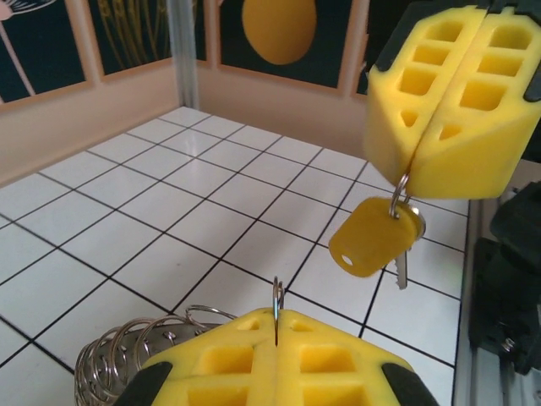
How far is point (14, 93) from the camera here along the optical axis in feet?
1.84

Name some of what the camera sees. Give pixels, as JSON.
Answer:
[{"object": "thin metal keyring", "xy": [276, 297]}, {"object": "small ring", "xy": [397, 194]}]

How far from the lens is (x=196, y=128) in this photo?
2.551ft

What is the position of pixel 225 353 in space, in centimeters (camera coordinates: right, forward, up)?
(-0.9, 7.2, -3.2)

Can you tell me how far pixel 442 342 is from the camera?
1.223ft

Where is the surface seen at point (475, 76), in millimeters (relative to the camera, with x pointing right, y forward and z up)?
(62, 99, 38)

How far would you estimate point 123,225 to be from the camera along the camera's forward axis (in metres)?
0.50

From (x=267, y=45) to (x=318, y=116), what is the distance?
0.644 feet

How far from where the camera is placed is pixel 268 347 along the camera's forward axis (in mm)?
70

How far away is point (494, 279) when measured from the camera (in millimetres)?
402

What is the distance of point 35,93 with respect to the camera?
59.0 cm

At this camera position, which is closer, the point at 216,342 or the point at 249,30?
the point at 216,342

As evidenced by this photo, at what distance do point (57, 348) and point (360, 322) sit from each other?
1.079 ft

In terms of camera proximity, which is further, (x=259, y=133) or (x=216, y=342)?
(x=259, y=133)

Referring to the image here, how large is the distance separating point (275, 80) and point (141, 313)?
23.78 inches

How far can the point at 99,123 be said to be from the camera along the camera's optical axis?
28.40 inches

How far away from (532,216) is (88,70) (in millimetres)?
765
